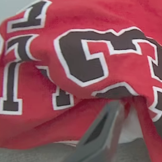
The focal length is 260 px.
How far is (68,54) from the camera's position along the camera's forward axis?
16.0cm

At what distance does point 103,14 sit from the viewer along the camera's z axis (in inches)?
6.79

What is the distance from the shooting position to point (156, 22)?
0.179m

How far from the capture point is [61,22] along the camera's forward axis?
18.2cm

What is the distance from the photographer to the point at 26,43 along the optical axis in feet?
0.570

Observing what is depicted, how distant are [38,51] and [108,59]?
0.131 feet

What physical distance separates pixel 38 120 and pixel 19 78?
29 millimetres

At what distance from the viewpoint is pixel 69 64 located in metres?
0.160

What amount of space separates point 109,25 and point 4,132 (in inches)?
3.82

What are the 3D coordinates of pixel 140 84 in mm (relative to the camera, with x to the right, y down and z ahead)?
(33, 2, 152)

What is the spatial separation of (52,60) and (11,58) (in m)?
0.031

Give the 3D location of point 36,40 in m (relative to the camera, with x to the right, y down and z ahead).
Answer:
(-0.025, -0.023, 0.170)

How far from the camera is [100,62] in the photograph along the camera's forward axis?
157 millimetres

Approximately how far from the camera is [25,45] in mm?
173

